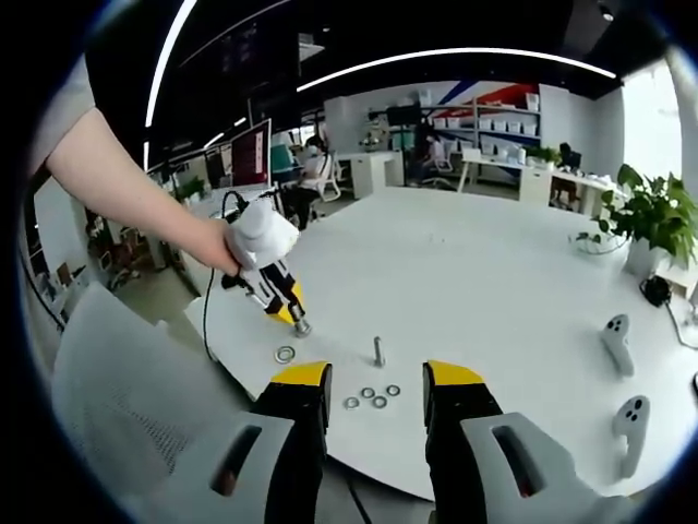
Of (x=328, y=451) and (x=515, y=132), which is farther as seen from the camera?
(x=515, y=132)

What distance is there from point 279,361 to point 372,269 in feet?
0.998

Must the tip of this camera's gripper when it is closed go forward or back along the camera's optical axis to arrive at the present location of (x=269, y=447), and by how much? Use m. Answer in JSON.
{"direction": "back", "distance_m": 0.083}

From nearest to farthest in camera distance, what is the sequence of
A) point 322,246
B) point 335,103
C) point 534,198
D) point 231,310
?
1. point 231,310
2. point 322,246
3. point 534,198
4. point 335,103

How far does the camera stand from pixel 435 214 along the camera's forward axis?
2.751 feet

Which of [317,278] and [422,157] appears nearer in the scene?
[317,278]

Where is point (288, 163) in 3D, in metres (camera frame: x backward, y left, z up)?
(-2.021, 0.777, 0.977)

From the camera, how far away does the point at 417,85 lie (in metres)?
4.815

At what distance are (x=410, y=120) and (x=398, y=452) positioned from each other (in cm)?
473.6

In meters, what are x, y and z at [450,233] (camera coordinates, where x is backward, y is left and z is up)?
(-0.682, -0.258, 0.093)

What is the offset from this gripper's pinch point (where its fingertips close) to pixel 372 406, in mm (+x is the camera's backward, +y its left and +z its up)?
(-131, 5, -131)

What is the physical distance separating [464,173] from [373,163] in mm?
1555

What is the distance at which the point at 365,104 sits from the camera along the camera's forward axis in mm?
5352

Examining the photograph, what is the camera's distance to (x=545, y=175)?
7.143 feet

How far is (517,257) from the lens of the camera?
524 mm

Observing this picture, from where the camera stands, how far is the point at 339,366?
322 millimetres

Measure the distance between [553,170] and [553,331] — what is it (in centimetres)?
347.2

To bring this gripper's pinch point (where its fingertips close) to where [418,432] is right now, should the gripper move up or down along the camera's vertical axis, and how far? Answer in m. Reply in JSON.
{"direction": "down", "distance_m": 0.149}

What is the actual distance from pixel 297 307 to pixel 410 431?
253mm

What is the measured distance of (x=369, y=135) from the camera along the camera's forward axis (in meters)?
4.934

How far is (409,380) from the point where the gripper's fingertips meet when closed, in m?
0.199

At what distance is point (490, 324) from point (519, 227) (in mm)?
514

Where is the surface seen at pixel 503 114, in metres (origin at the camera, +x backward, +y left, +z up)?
(-4.032, -3.300, 3.624)

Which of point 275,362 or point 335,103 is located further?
point 335,103

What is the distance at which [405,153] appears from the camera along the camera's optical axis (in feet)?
13.951

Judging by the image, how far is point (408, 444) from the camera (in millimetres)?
206

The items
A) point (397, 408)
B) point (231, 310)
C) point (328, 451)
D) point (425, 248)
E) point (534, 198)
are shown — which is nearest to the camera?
point (328, 451)
